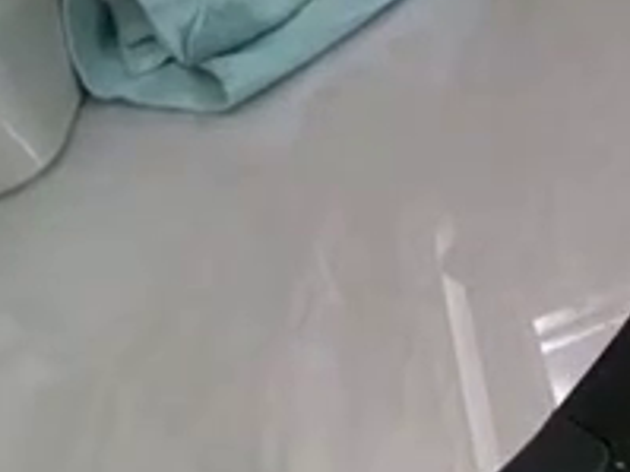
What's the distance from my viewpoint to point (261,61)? approximately 51.0 cm
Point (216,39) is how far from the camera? approximately 53.0 cm
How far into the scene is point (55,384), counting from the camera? approximately 39.1 cm
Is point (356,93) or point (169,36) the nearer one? point (356,93)
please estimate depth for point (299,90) approximately 50.0 cm
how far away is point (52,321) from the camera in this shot approximately 42.8 cm
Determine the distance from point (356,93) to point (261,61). approximately 5.9 cm
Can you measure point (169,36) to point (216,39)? approximately 5.3 cm
